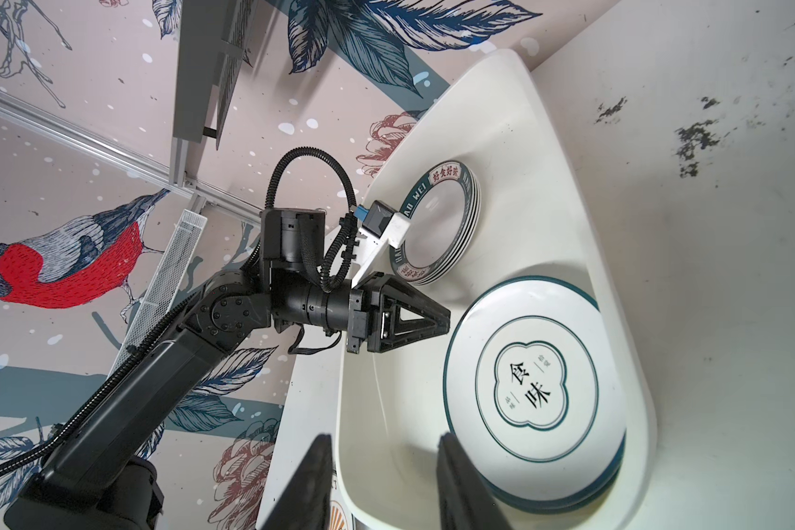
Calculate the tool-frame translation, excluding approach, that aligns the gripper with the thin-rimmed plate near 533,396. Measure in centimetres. 13.7 centimetres to the right / 13.6 centimetres down.
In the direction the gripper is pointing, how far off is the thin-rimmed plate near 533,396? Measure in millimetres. ~141 millimetres.
